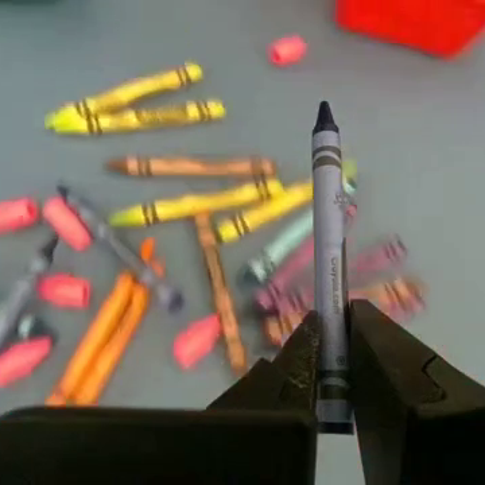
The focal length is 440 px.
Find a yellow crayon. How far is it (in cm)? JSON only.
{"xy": [152, 213], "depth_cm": 22.2}
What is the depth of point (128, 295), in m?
0.205
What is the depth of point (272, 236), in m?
0.234
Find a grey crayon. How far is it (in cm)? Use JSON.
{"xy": [329, 196], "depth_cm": 11.1}
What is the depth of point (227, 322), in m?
0.206
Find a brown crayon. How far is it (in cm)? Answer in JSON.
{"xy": [179, 166], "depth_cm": 23.4}
